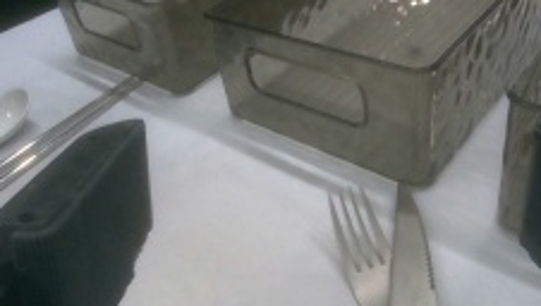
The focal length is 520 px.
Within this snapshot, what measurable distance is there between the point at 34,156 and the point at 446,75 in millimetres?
274

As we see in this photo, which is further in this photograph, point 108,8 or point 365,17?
point 365,17

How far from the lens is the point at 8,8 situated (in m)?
0.65

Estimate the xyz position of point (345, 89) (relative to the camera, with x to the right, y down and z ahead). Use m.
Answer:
(0.047, -0.040, 0.321)

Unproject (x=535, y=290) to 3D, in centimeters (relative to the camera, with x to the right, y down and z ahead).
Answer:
(11.5, 6.0, 22.5)

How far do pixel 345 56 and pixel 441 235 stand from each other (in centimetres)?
10.0

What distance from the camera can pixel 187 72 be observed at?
1.255 ft

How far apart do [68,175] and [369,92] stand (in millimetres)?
193

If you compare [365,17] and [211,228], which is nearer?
[211,228]

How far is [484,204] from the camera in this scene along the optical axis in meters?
0.27

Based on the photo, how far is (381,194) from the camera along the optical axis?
28.3 cm

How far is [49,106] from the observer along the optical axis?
40.9 cm

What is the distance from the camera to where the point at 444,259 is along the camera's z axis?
24.5 centimetres

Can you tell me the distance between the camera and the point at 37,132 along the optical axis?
384 millimetres

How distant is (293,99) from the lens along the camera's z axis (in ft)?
1.07

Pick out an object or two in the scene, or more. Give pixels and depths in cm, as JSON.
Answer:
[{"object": "fork", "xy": [362, 259], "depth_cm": 25.1}]

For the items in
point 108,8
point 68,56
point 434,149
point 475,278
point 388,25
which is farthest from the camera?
point 68,56

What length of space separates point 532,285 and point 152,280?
6.95 inches
